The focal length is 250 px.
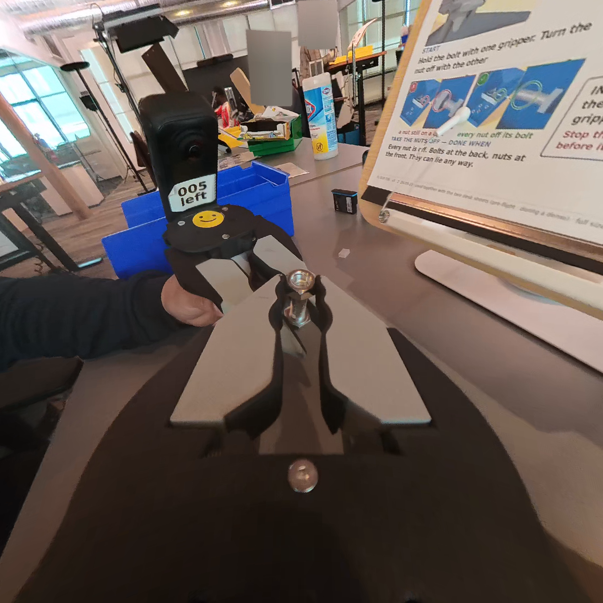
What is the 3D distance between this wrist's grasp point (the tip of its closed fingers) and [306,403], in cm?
11.6

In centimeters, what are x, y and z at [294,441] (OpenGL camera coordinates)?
(-0.5, -10.6, -19.1)

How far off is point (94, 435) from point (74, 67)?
5.804 meters

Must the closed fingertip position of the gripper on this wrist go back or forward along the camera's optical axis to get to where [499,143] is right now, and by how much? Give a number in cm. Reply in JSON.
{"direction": "forward", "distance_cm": 2.4}

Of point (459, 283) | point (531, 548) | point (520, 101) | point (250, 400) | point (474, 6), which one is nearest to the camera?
point (531, 548)

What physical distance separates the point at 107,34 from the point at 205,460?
1.924 meters

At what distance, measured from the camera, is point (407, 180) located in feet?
0.779

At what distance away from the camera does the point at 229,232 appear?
206mm

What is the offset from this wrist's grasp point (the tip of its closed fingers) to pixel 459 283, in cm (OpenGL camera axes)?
(17.3, 0.6, -12.4)

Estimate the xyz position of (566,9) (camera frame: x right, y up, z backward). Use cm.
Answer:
(15.6, 17.2, -14.9)

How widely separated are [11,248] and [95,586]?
818 mm

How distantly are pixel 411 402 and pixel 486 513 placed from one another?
26mm

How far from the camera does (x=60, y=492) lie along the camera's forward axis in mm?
198

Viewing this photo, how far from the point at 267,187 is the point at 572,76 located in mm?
321

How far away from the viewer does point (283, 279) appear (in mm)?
126

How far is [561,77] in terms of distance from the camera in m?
0.151

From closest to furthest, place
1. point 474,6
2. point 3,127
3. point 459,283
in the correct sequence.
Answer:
point 474,6 → point 459,283 → point 3,127

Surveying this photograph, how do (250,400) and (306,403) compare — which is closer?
(250,400)

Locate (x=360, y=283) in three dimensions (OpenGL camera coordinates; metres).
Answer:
(0.074, 0.022, -0.318)

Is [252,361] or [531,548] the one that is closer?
[531,548]

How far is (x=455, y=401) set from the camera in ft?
0.226

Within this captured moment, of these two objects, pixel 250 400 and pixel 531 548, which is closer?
pixel 531 548

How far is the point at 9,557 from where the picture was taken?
0.172 meters

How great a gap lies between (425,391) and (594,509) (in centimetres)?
15.9

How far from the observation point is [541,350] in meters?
0.205

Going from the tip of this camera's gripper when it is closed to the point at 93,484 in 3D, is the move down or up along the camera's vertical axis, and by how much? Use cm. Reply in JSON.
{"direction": "down", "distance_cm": 5.1}

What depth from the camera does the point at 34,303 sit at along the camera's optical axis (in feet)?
0.917
